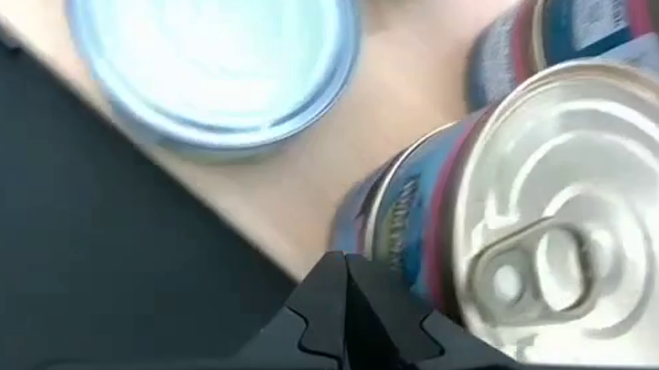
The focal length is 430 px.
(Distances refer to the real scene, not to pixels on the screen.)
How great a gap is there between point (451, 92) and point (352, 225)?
0.09m

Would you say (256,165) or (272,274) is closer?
(256,165)

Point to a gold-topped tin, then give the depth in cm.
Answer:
(565, 245), 9.4 cm

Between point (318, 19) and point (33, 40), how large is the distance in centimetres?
9.3

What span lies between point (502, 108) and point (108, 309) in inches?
6.45

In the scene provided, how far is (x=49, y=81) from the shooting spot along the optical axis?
176mm

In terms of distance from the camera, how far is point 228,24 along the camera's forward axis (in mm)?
128

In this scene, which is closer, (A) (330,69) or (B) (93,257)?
(A) (330,69)

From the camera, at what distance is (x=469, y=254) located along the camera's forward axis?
87 millimetres

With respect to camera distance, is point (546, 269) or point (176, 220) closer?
point (546, 269)

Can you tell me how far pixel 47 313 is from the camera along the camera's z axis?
0.535 ft

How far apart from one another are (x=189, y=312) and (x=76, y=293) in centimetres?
4.6

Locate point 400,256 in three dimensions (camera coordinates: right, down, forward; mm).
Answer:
(16, 17, 101)

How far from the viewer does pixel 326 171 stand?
0.16 m

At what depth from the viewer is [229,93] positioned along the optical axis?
0.12m

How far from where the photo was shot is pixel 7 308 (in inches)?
6.25

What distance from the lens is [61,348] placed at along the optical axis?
163 millimetres

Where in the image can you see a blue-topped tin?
[211,39]

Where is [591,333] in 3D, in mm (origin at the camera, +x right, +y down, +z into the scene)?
(57, 32, 95)
